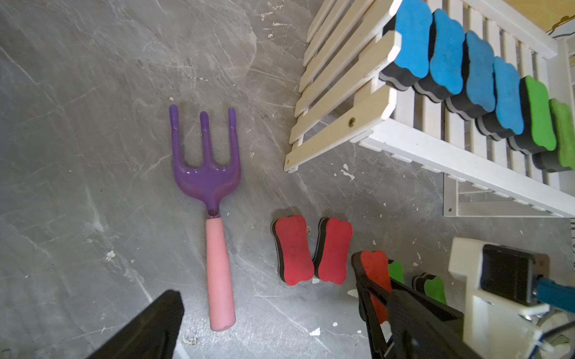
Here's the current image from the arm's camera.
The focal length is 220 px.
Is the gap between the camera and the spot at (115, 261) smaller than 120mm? No
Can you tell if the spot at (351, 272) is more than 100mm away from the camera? Yes
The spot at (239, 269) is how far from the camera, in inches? Approx. 9.7in
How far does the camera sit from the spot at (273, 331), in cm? Approx. 25.0cm
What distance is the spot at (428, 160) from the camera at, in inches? Approx. 6.9in
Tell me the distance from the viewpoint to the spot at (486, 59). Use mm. Approx. 208mm
